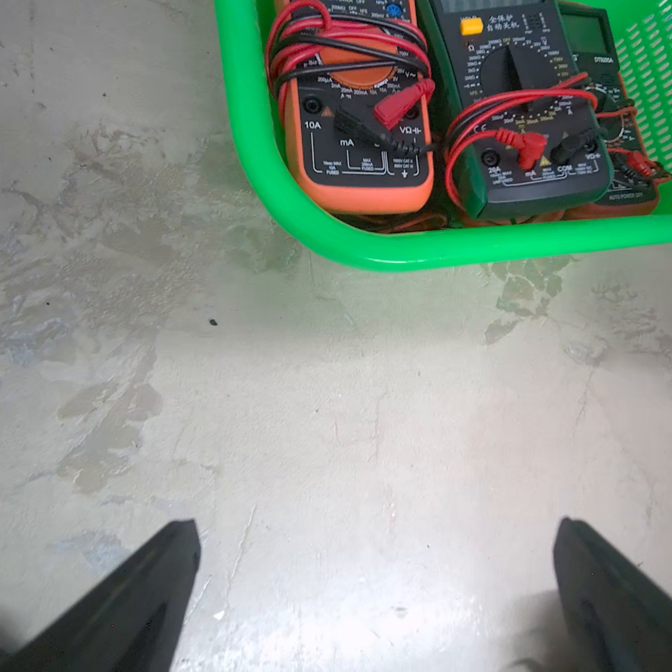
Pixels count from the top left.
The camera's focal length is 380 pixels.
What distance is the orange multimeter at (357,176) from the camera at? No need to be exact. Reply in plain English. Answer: About 185 mm from the camera.
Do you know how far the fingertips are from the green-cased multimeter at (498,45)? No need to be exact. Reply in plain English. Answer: Around 238 mm, I'd say.
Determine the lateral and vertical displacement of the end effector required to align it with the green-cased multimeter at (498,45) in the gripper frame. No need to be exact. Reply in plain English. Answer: You'd move 66 mm to the right and 125 mm up.
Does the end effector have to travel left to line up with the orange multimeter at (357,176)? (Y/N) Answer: Y.
